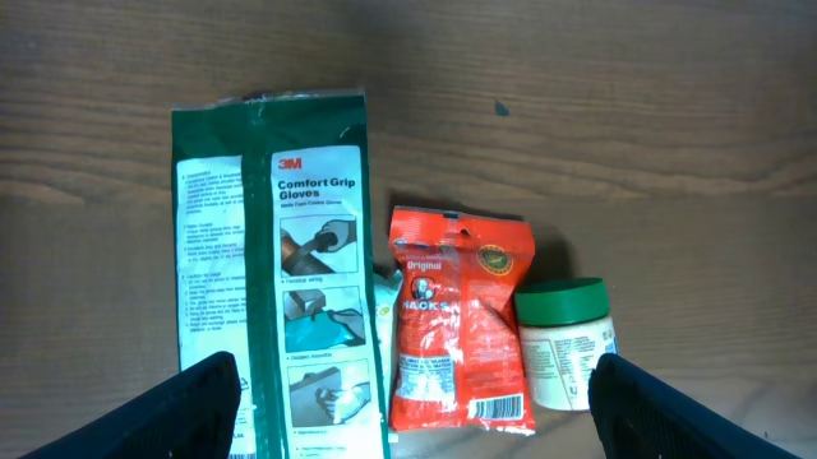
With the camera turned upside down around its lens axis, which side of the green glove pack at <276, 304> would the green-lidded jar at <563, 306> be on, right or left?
left
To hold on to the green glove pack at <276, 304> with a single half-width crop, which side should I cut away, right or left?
right
